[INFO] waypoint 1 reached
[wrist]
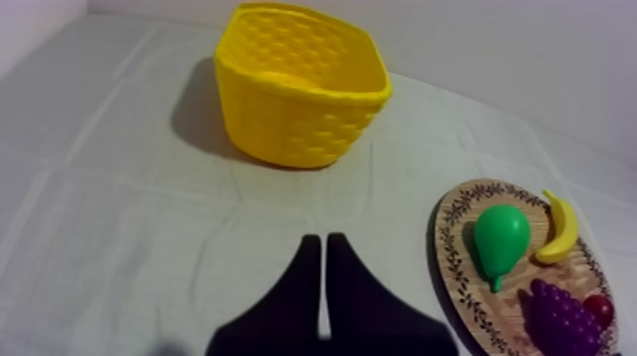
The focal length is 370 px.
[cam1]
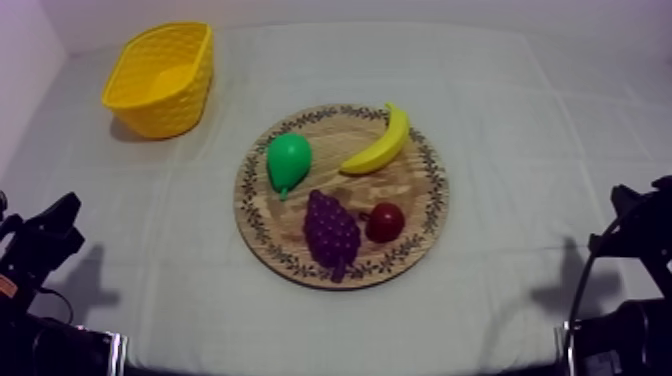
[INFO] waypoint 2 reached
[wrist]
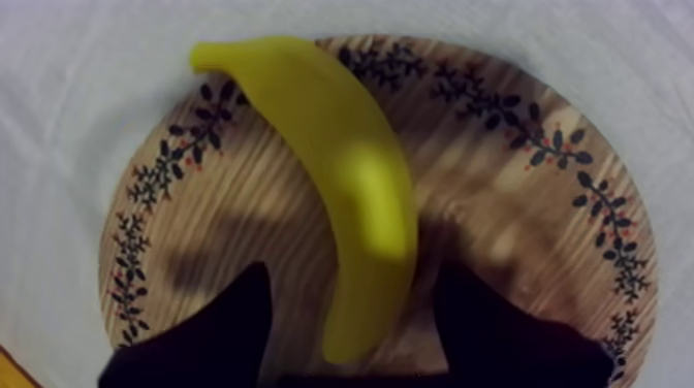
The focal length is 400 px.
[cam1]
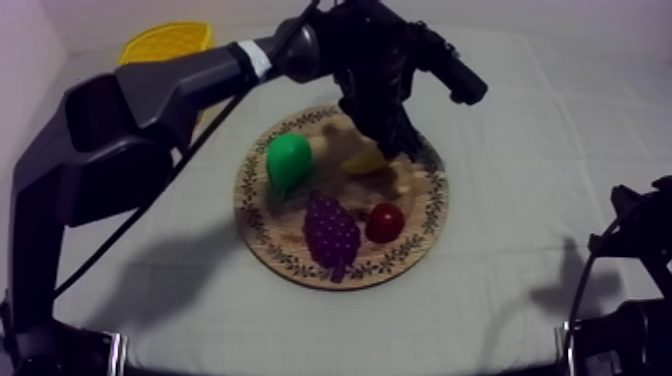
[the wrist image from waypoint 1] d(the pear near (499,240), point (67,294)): 41.8 cm
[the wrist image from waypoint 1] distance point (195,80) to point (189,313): 36.8 cm
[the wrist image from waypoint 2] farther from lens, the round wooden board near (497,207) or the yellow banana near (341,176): the round wooden board
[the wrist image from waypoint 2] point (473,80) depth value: 15.8 cm
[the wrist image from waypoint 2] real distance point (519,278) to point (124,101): 22.7 cm
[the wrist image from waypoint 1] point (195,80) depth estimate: 51.4 cm
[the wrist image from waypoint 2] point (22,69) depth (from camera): 19.1 cm
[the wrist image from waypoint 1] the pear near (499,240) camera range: 35.9 cm
